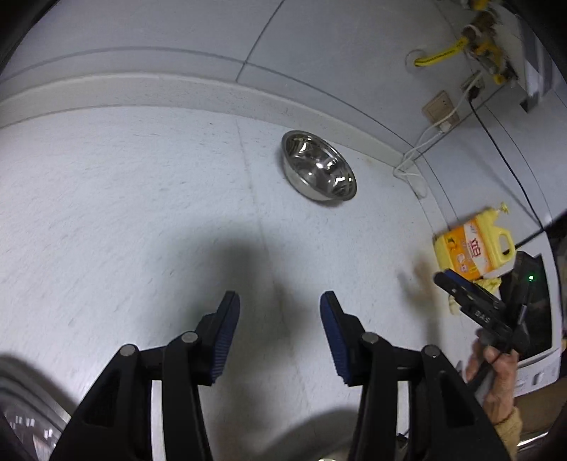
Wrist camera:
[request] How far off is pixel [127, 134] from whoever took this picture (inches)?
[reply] 6.7 inches, roughly.
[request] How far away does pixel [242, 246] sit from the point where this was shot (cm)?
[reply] Its depth is about 18.7 centimeters.
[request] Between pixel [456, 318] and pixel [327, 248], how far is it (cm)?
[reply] Roughly 46.3 centimeters in a straight line.
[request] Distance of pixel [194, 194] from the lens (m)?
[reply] About 0.185 meters.
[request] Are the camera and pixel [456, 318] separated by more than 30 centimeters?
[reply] Yes
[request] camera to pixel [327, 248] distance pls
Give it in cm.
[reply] The depth is 24.1 centimeters.
